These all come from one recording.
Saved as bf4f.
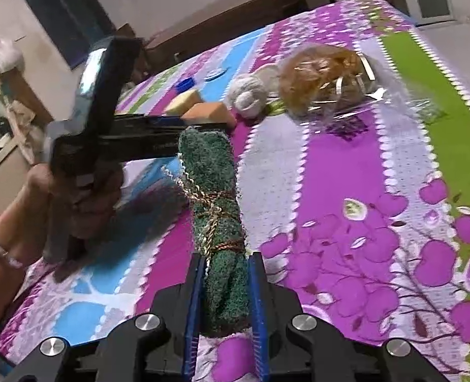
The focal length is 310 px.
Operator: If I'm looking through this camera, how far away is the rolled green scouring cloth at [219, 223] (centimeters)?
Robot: 12.0
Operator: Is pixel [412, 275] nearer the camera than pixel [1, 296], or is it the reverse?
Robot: pixel [412, 275]
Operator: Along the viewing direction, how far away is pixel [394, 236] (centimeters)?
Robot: 15.0
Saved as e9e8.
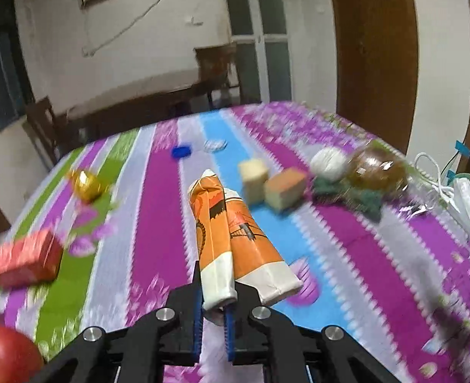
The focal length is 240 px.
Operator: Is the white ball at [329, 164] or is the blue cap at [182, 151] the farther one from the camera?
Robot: blue cap
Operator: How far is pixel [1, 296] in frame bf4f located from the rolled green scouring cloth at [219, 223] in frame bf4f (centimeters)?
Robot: 30.3
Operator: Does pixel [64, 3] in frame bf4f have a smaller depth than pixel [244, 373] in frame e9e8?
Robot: No.
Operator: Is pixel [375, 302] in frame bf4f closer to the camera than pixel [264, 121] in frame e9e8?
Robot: Yes.
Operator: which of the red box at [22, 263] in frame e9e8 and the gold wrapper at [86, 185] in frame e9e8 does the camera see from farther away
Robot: gold wrapper
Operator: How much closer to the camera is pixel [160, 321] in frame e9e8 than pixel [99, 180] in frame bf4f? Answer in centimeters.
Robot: 19.1
